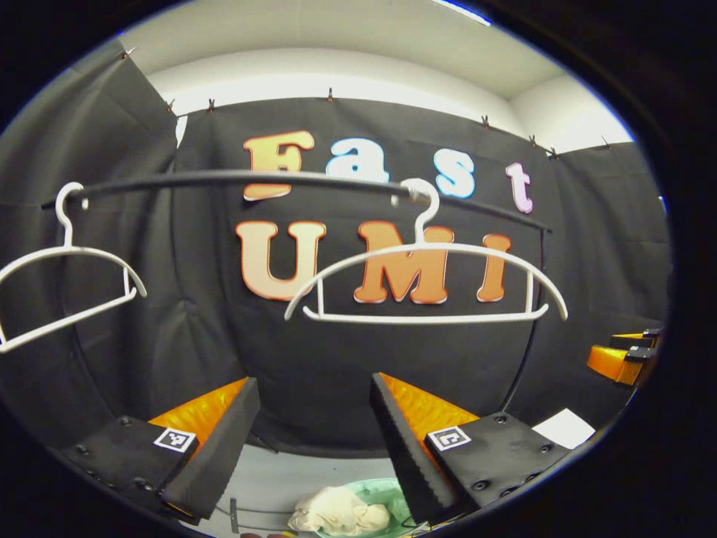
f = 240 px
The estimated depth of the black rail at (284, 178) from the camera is 22 cm.
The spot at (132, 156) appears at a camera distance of 45 cm.
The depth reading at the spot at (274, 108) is 84 cm.
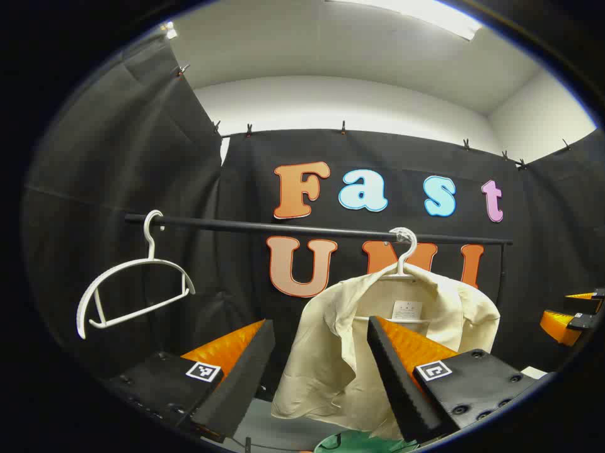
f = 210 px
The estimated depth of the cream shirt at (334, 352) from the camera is 34 cm.
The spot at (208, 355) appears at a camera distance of 8 cm.
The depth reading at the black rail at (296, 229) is 31 cm.
